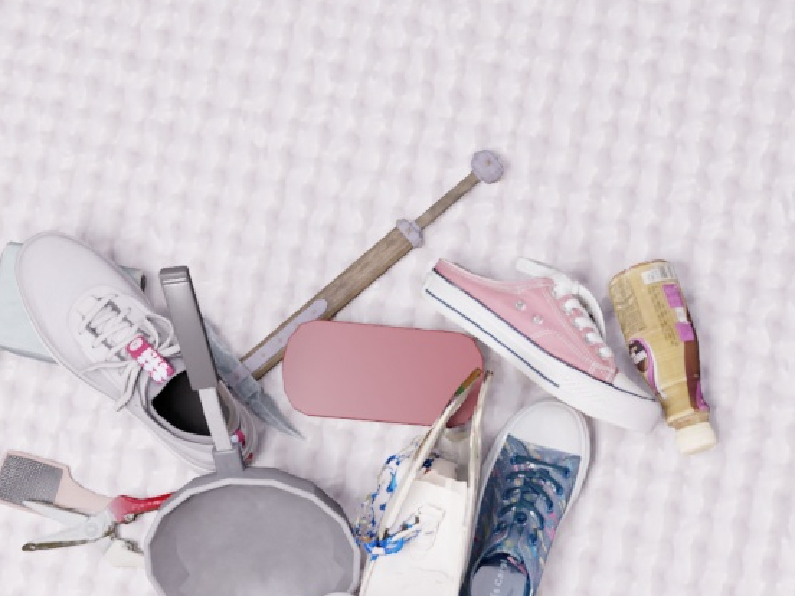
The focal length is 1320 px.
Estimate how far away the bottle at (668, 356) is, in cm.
113.2
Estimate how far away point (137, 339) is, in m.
1.054
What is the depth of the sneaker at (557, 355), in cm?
112.1
